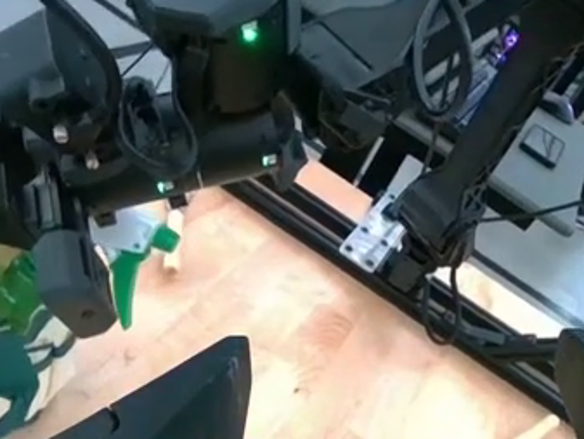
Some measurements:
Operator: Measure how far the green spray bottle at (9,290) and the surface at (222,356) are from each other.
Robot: About 28.4 cm.
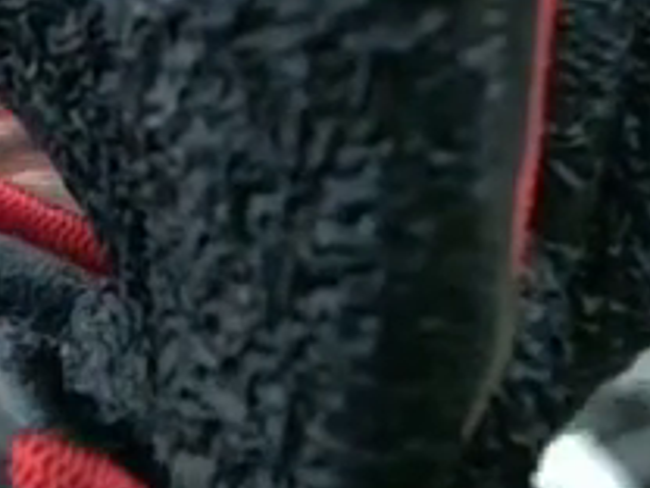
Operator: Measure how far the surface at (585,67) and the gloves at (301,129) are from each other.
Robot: About 2.9 cm.
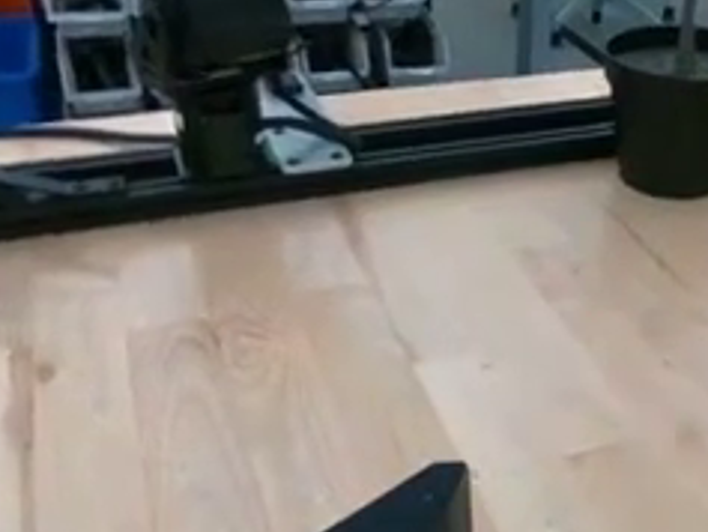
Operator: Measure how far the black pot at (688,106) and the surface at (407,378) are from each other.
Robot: About 28.9 cm.
